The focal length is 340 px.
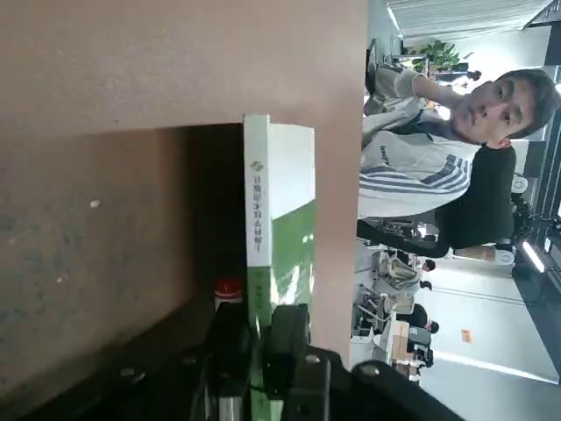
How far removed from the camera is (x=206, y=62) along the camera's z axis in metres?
0.17

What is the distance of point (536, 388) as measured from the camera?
164.46 inches

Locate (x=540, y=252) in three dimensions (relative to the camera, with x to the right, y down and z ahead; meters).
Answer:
(4.003, 0.592, 5.229)

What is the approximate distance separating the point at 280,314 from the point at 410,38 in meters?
6.23

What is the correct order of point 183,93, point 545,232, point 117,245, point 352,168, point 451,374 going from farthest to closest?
point 545,232, point 451,374, point 352,168, point 183,93, point 117,245

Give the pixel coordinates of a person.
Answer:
(408,149)

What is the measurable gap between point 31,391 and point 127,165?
0.262 ft

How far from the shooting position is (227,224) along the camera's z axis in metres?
0.20

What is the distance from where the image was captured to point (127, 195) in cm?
13.1

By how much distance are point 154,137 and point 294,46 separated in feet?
0.56

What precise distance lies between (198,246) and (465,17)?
593.2 centimetres

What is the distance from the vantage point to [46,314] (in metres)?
0.11

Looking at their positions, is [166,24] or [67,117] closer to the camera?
[67,117]

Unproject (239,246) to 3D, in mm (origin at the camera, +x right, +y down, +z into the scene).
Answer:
(-28, 21, 217)

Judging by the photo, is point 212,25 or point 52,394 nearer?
point 52,394

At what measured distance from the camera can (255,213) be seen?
0.12 meters

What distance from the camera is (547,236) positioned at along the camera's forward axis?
509.1 centimetres

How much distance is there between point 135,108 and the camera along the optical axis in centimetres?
13.0
